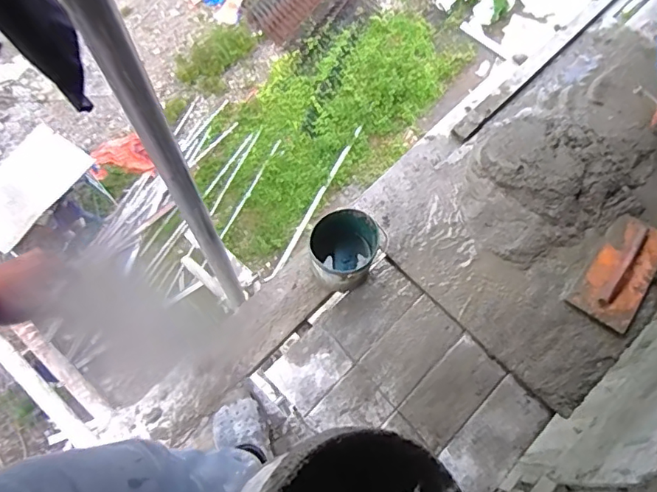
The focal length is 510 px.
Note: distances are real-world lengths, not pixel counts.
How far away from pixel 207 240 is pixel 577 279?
1.01 m

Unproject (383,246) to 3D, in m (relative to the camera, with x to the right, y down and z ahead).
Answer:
(0.158, 0.001, 1.448)

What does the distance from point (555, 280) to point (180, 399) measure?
3.493ft

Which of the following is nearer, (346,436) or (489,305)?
(346,436)

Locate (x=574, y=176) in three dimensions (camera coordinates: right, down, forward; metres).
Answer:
(0.707, -0.199, 1.448)

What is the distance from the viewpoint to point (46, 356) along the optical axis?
1436 mm

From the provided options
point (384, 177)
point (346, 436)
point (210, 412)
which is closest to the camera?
point (346, 436)

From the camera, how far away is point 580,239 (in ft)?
4.76

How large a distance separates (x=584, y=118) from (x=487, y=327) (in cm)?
77.5

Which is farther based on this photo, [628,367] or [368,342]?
[628,367]

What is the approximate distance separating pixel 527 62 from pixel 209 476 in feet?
5.10

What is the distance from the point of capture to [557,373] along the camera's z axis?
1.32 m

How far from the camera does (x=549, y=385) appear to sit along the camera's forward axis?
1305 mm

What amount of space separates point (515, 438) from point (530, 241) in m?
0.53

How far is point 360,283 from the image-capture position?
1.45 m

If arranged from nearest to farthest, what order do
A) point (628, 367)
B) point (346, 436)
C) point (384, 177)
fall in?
point (346, 436) → point (384, 177) → point (628, 367)

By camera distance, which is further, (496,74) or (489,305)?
(496,74)

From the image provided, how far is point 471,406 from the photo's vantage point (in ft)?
4.29

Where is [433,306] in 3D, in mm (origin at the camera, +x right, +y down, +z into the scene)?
(293, 169, 1415)

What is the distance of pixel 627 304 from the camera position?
4.443ft

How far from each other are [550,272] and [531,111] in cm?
53.8

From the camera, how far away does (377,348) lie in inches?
54.77

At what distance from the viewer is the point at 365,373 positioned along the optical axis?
1354 mm
